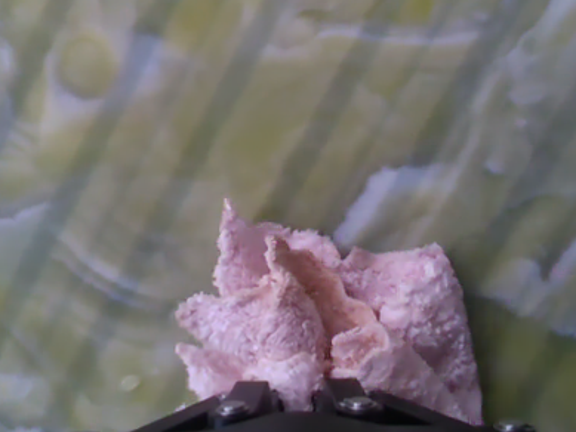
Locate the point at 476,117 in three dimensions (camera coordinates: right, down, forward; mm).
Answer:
(72, -38, 253)

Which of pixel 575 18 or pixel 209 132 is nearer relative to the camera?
pixel 575 18

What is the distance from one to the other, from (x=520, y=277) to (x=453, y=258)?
0.085ft

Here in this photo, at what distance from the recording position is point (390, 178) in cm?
26.1

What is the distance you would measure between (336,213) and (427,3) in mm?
88

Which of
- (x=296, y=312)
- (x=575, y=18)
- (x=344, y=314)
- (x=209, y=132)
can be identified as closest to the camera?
(x=296, y=312)

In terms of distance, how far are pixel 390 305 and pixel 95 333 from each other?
0.439 ft

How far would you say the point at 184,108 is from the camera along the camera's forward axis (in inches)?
10.77

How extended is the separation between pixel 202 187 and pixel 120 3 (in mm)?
82

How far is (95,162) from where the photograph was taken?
0.282 meters

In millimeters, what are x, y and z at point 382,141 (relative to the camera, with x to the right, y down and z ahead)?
(37, -29, 260)

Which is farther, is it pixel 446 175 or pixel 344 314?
pixel 446 175

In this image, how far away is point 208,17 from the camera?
26.8cm

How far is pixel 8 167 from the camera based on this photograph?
11.37 inches

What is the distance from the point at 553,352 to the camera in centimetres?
25.5

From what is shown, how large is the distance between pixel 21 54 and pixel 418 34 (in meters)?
0.164

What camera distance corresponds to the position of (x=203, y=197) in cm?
27.5

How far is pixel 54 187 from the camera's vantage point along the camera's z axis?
28.6cm

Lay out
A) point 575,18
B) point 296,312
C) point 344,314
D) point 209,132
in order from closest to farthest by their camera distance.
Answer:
point 296,312 < point 344,314 < point 575,18 < point 209,132

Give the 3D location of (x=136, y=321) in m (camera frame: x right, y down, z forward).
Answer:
(-0.064, 0.045, 0.285)

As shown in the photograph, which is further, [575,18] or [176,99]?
[176,99]

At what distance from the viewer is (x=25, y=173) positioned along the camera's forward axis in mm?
288

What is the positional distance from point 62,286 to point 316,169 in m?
0.120
